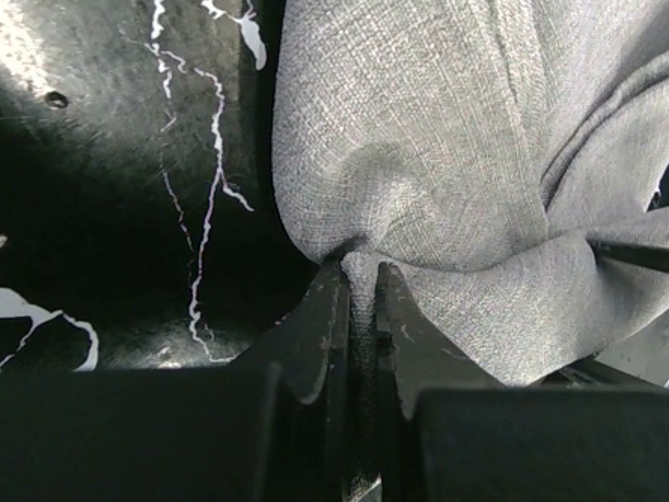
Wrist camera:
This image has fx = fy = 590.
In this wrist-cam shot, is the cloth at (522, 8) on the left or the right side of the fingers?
right
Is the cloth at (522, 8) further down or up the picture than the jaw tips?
up
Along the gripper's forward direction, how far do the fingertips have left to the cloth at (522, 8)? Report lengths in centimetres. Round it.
8 centimetres
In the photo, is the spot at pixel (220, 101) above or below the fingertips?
above
